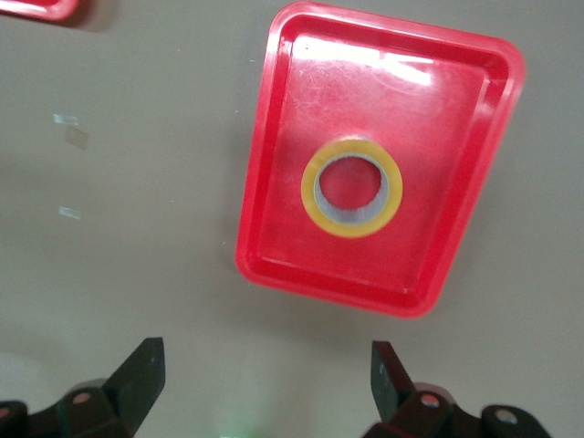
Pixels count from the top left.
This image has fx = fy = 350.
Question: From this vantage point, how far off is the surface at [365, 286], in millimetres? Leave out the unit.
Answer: 478

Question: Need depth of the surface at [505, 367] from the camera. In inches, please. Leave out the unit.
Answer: 19.5

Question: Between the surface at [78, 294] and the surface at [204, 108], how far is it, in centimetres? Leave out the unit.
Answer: 36.1

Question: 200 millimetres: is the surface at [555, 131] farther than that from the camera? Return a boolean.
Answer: true

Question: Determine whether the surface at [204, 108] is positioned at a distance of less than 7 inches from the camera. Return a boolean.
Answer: false

